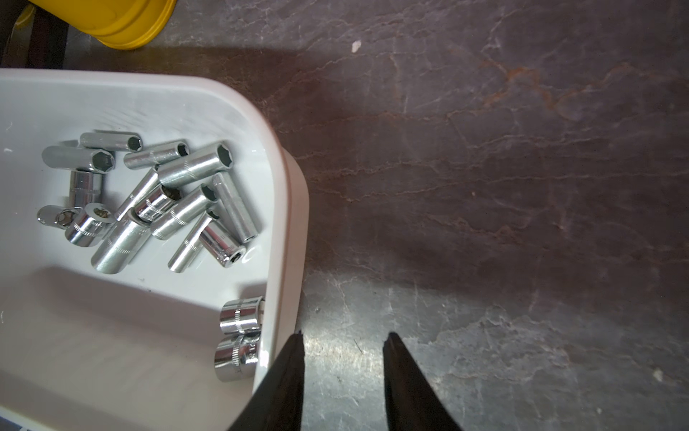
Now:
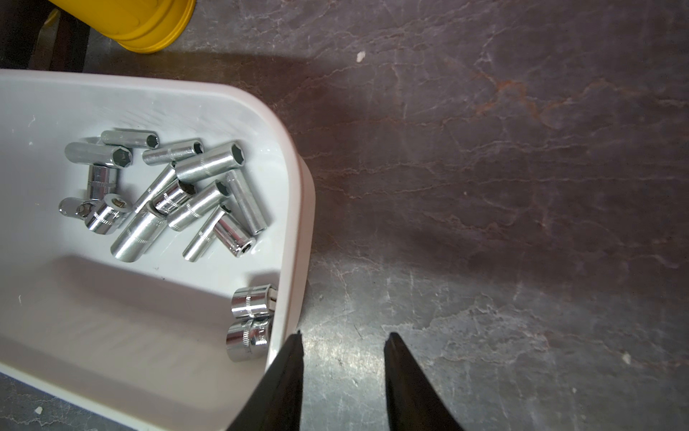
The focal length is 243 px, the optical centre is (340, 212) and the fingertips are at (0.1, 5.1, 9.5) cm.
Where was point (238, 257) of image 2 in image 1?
[227, 267]
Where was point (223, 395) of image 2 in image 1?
[212, 420]
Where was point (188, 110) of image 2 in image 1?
[171, 109]
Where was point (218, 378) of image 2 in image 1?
[206, 401]
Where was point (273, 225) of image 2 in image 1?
[264, 232]
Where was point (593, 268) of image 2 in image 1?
[619, 275]
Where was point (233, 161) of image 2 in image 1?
[219, 163]
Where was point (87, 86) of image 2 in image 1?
[64, 84]
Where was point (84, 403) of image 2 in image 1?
out of view
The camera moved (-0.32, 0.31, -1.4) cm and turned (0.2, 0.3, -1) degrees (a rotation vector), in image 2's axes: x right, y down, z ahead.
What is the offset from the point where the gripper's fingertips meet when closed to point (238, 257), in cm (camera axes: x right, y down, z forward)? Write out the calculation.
Match in image 1: (227, 267)
Lens distortion: small
Without the rotation = (227, 267) rotated by (-0.2, -0.3, 1) degrees = (224, 266)
Shift in x = 224 - 238 = -14 px
Pixels from centre = 224 - 340 = -116 px
Depth = (focal length * move right - pixels from centre * move ahead) / shift = (243 * (-0.32) - (-116) * (-1.4)) / (-14) = (-77.76 - 162.4) / (-14) = -240.16 / (-14) = 17.2 cm
Right of the camera: about -7.2 cm
Down from the camera: about 3.0 cm
From the fingertips = (right, down, depth) - fingertips = (-7.2, 3.0, 17.2) - (0.1, 5.1, 9.5) = (-7.3, -2.1, 7.7) cm
Would the fingertips close on that exact spot? no
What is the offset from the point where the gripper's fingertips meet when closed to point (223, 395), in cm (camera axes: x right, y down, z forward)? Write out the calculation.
Match in image 1: (212, 420)
Lens distortion: small
Without the rotation = (212, 420) rotated by (-0.2, -0.3, 1) degrees = (206, 420)
Shift in y = 420 - 395 = 25 px
Pixels from centre = 420 - 212 = 208 px
Depth = (focal length * move down - pixels from centre * move ahead) / shift = (243 * 0.31 - 208 * (-1.4)) / 25 = (75.33 - (-291.2)) / 25 = 366.53 / 25 = 14.7 cm
Right of the camera: about -7.0 cm
Down from the camera: about 10.4 cm
From the fingertips = (right, down, depth) - fingertips = (-7.0, 10.4, 14.7) - (0.1, 5.1, 9.5) = (-7.1, 5.3, 5.2) cm
Would the fingertips close on that exact spot? no
